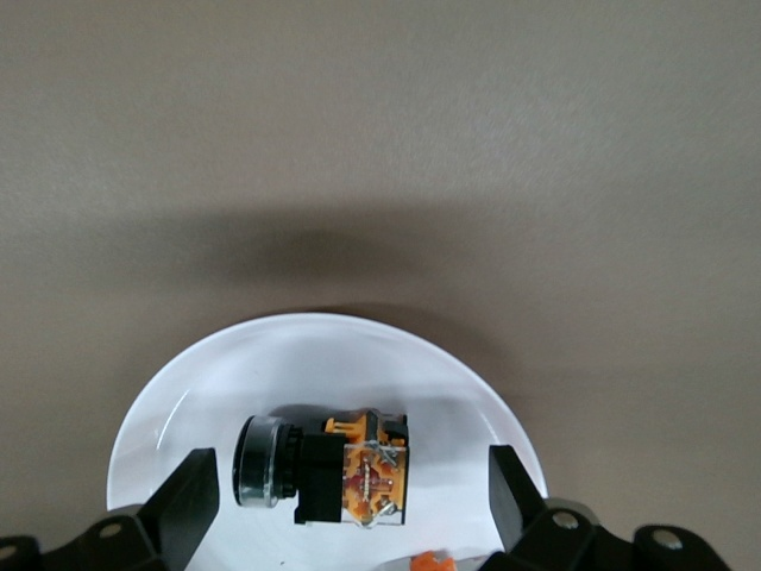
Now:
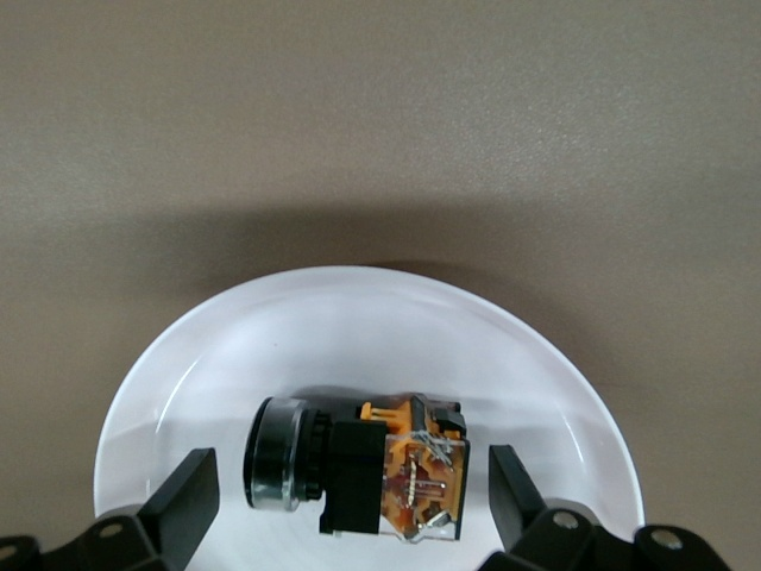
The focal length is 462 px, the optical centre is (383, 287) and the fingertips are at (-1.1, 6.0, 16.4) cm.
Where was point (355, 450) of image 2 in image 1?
[321, 457]
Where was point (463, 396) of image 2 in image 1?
[409, 409]
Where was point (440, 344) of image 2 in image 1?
[389, 369]
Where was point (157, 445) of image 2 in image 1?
[158, 457]
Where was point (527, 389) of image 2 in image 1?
[457, 403]
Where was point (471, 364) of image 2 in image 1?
[414, 384]
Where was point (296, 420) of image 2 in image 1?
[274, 434]
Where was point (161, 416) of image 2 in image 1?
[161, 434]
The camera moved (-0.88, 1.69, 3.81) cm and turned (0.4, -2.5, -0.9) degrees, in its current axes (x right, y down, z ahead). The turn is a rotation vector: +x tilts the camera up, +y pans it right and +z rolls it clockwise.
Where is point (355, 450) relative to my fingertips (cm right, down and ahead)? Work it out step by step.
In image 1: (321, 457)
Lens distortion: small
Corrected for the turn = (321, 457) rotated by (-0.4, 2.5, 0.9) degrees = (339, 459)
Shift in x = 339 - 355 = -16 px
Pixels from centre = 339 - 383 = -44 px
Depth = (focal length × move right - pixels from centre × move ahead) / shift = (462 × (-0.88) - (-44) × 3.81) / (-16) = (-406.56 - (-167.64)) / (-16) = -238.92 / (-16) = 14.9 cm
Right of the camera = (x - centre x) × depth / focal length = (355 - 383) × 14.9 / 462 = -0.9 cm
Down from the camera = (y - centre y) × depth / focal length = (450 - 287) × 14.9 / 462 = 5.3 cm
From the fingertips = (right, down, depth) - fingertips = (-0.9, 5.3, 14.9) - (-1.1, 6.0, 16.4) = (0.2, -0.7, -1.5) cm
Between the fingers? yes
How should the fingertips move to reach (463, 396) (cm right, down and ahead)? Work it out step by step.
In image 1: (409, 409)
Lens distortion: small
Corrected for the turn = (409, 409) rotated by (-0.4, 2.5, 0.9) degrees = (427, 413)
Shift in x = 427 - 463 = -36 px
Pixels from centre = 427 - 383 = 44 px
Depth = (focal length × move right - pixels from centre × move ahead) / shift = (462 × (-0.88) - 44 × 3.81) / (-36) = (-406.56 - 167.64) / (-36) = -574.2 / (-36) = 16.0 cm
Right of the camera = (x - centre x) × depth / focal length = (463 - 383) × 16.0 / 462 = 2.8 cm
Down from the camera = (y - centre y) × depth / focal length = (396 - 287) × 16.0 / 462 = 3.8 cm
From the fingertips = (right, down, depth) - fingertips = (2.8, 3.8, 16.0) - (-1.1, 6.0, 16.4) = (3.9, -2.2, -0.4) cm
Between the fingers? no
